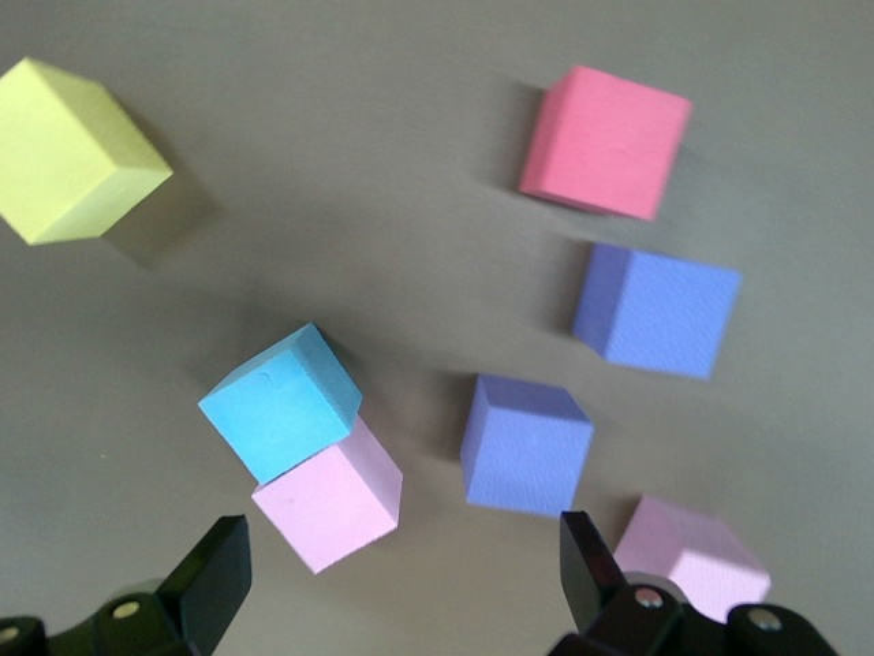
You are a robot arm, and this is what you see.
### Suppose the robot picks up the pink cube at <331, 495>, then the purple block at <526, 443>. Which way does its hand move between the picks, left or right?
right

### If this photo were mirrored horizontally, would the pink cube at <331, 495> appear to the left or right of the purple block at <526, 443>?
right

